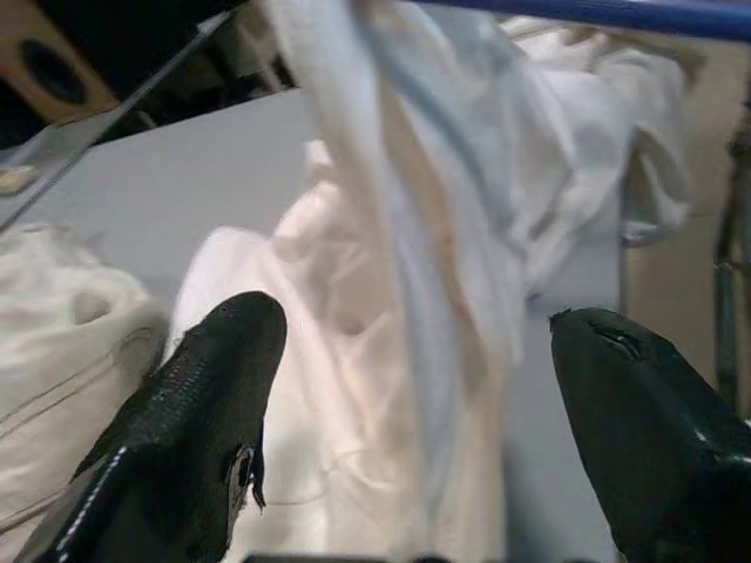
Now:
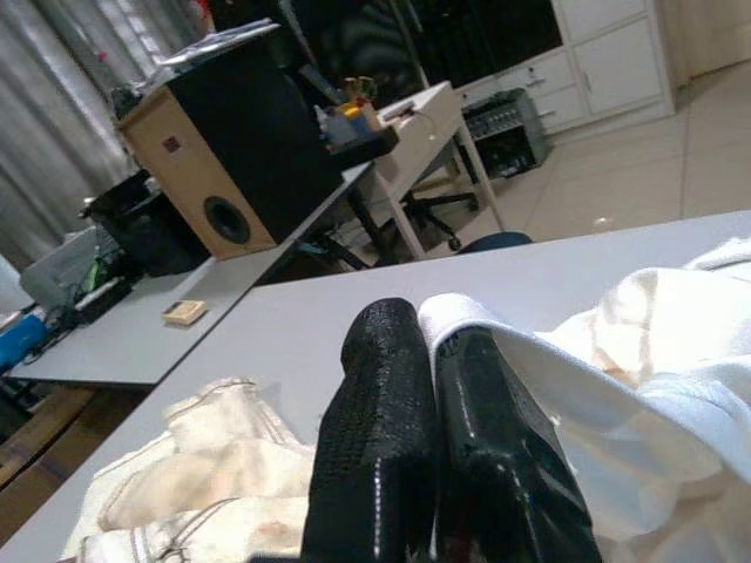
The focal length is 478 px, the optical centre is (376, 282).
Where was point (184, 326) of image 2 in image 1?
[11, 194]
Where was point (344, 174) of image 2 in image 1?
[198, 25]
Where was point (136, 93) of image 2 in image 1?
out of view
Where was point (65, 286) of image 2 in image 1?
out of view
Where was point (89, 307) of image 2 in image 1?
out of view
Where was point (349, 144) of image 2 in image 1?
out of view
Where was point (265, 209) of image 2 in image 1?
[99, 59]
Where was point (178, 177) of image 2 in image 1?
out of view
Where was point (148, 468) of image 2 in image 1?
out of view
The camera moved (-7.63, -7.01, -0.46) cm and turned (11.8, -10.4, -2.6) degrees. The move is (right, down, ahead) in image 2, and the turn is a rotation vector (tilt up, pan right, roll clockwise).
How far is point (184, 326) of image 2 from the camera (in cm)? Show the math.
Same point in image 1: (11, 194)
Lens distortion: small
With the camera's turn undone = (11, 194) rotated by (-11.8, 10.4, 2.6) degrees = (139, 285)
Shift in x = 139 - 184 = -45 px
Pixels from centre = 139 - 376 = -237 px
Depth = (focal length * move right - pixels from centre * move ahead) / shift = (478 * (-7.63) - (-237) * (-0.46)) / (-45) = (-3647.14 - 109.02) / (-45) = -3756.16 / (-45) = 83.5 cm
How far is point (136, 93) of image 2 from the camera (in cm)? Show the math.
Same point in image 1: out of view, so can't triangulate
Depth by eye: about 101.0 cm
